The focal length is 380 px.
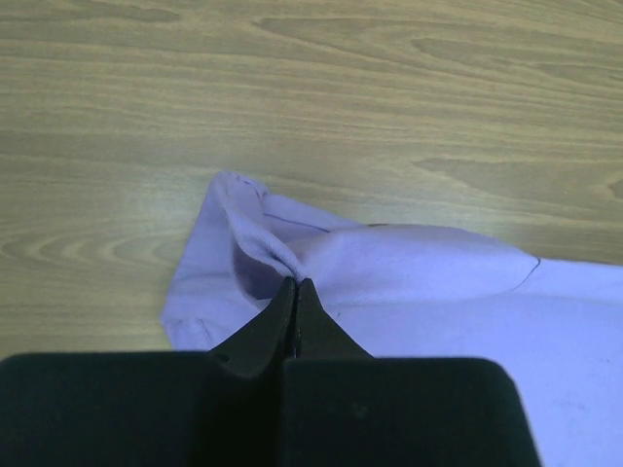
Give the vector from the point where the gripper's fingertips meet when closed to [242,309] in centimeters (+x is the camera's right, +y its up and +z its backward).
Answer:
(-4.3, -3.1, -11.5)

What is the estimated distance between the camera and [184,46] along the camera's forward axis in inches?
10.36

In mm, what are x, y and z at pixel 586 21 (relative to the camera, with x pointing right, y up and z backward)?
(235, 187, -326)

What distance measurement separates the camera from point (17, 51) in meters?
0.244

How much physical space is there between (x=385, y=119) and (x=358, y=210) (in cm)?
7.4

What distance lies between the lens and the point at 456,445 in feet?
0.095

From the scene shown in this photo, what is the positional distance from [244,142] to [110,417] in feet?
0.850

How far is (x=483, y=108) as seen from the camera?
1.014 ft

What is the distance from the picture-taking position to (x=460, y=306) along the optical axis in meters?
0.307

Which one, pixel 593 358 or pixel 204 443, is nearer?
pixel 204 443

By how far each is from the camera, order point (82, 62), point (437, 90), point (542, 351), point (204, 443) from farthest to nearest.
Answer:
point (542, 351) > point (437, 90) > point (82, 62) > point (204, 443)

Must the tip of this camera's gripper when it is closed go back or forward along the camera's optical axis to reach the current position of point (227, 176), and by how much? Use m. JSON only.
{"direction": "forward", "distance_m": 0.120}

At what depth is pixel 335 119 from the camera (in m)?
0.286

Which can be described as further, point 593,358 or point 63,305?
point 593,358

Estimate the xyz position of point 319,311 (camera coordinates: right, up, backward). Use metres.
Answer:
(0.002, -0.020, -0.106)

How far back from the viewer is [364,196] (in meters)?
0.292

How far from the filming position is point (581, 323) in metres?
0.333

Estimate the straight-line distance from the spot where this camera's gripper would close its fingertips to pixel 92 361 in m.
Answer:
0.117

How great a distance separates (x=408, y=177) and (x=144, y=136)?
0.641 feet

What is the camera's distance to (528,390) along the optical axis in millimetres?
327

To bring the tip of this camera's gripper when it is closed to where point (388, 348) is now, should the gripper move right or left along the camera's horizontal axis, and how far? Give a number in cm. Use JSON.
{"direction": "right", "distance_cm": 6.5}

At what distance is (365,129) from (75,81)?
0.203m

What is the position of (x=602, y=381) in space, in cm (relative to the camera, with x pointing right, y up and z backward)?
(25.9, -12.9, -33.9)

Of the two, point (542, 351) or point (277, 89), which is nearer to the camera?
point (277, 89)

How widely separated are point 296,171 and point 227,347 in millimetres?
213

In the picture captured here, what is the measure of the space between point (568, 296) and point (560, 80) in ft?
0.610

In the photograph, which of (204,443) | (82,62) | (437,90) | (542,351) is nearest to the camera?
(204,443)
